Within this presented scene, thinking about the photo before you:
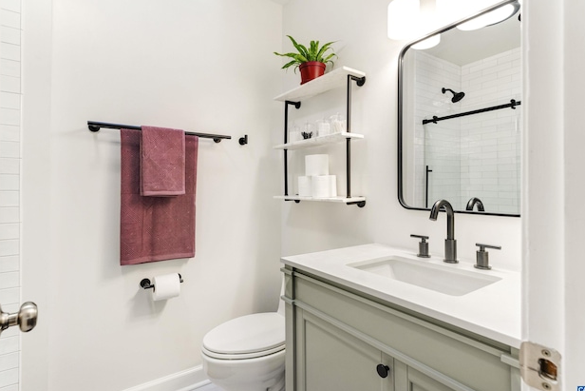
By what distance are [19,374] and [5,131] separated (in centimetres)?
108

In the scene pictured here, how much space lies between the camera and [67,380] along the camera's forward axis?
5.02ft

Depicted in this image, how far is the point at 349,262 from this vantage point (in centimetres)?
117

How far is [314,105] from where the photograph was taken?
1915 millimetres

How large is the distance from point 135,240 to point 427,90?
160 cm

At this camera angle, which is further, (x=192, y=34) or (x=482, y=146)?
(x=192, y=34)

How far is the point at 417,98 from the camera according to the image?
1.34 m

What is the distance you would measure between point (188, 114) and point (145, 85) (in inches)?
10.6

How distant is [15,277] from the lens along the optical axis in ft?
4.53

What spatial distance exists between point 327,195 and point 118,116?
1.20 metres

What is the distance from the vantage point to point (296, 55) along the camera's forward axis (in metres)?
1.73

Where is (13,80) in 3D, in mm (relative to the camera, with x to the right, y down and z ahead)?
(-1241, -512, 1375)

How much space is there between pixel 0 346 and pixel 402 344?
65.6 inches

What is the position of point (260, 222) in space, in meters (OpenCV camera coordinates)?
(-0.22, 0.19, 2.15)

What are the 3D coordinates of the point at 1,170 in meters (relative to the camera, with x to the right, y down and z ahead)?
(-1.26, -0.11, 1.34)

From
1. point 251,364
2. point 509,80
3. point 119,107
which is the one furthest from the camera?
point 119,107

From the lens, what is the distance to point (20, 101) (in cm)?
139

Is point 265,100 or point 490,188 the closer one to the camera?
point 490,188

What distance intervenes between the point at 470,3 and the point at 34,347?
7.70 ft

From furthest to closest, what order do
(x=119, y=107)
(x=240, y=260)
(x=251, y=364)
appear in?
(x=240, y=260), (x=119, y=107), (x=251, y=364)

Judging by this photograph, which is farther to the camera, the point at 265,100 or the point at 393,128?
the point at 265,100

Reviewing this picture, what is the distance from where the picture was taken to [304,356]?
3.85 feet

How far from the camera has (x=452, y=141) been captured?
4.06 ft
